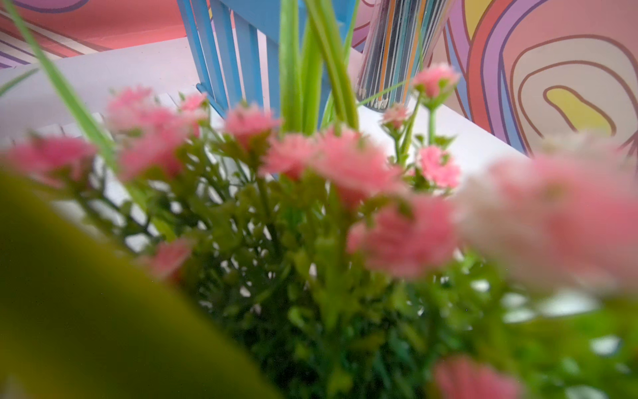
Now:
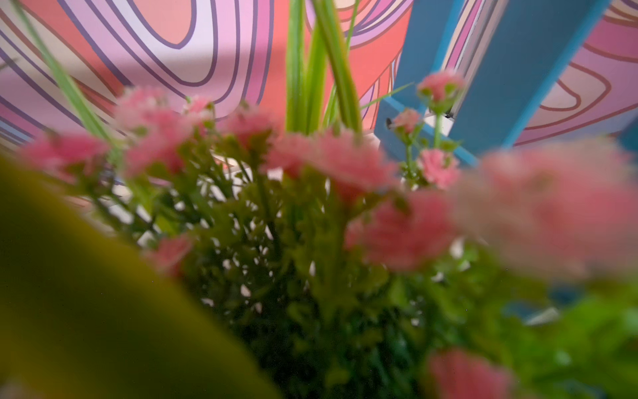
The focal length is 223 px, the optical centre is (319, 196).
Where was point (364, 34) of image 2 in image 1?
out of view
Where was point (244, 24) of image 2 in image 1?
out of view
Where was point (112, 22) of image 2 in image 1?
out of view
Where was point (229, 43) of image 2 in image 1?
out of view
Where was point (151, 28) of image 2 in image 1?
out of view
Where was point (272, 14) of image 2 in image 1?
out of view
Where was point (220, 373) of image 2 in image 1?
on the gripper
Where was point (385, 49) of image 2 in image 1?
out of view
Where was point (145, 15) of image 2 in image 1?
out of view
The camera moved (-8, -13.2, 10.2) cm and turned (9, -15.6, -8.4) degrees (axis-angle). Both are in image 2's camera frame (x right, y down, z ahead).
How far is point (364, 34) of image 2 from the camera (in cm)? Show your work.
Match in image 1: out of view, so can't triangulate
Depth by eye ≈ 30.5 cm
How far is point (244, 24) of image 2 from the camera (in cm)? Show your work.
Match in image 1: out of view, so can't triangulate
Depth by eye ≈ 24.6 cm
